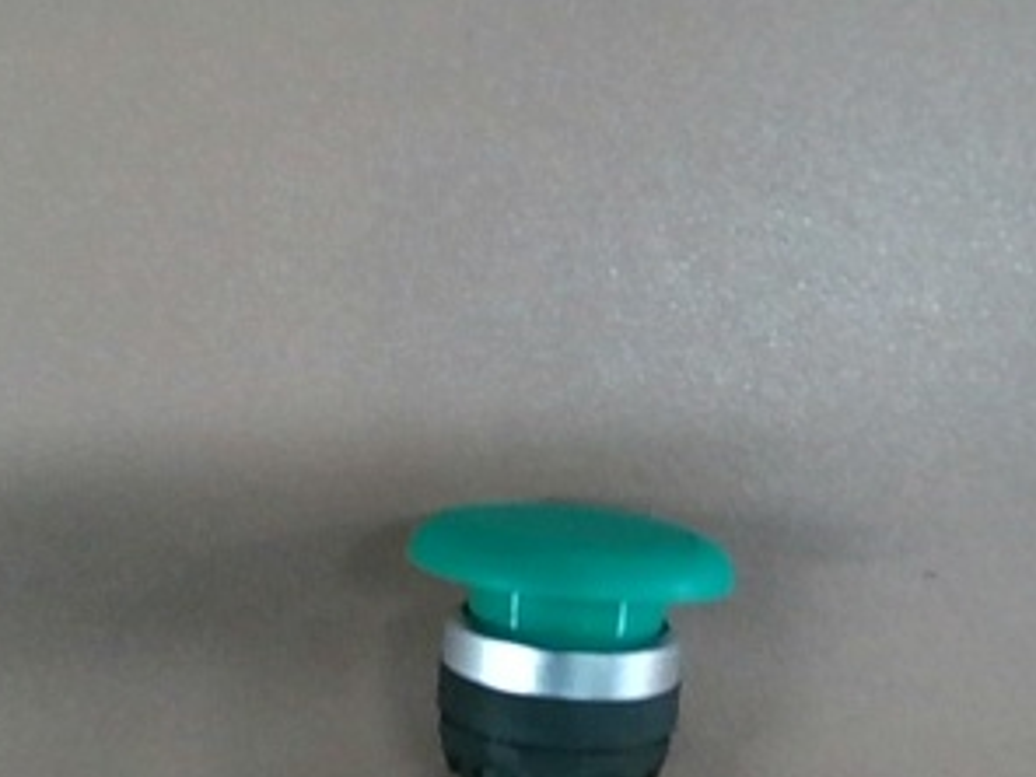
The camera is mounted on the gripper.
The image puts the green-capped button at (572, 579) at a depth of 16 cm.
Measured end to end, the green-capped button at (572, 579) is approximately 4 cm.
